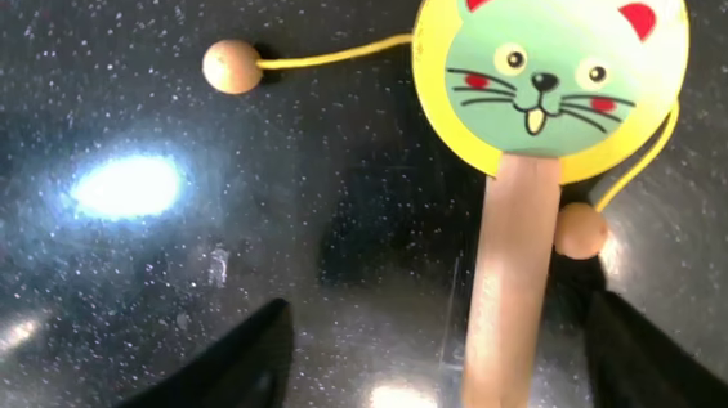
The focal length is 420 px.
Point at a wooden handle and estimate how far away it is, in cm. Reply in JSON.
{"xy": [522, 194], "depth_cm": 8.5}
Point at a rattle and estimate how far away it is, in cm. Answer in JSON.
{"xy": [548, 39], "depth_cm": 7.8}
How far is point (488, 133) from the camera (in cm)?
8.4
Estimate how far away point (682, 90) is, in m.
0.087
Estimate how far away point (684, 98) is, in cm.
8.7
